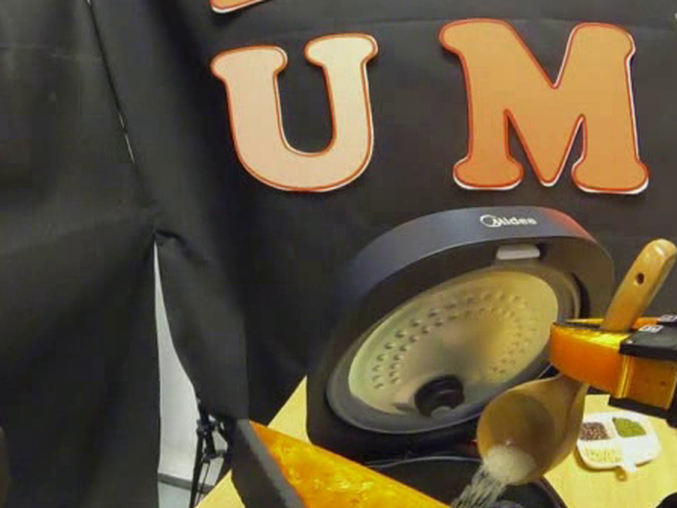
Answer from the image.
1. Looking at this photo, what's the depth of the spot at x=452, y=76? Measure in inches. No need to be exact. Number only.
31
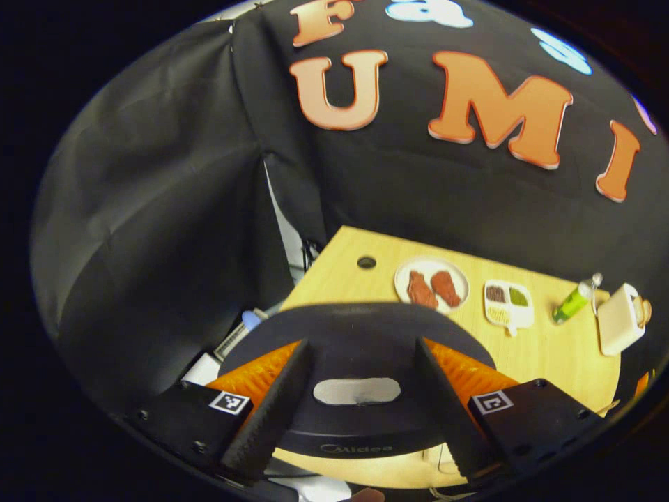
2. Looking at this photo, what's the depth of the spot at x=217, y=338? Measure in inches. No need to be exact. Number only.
36
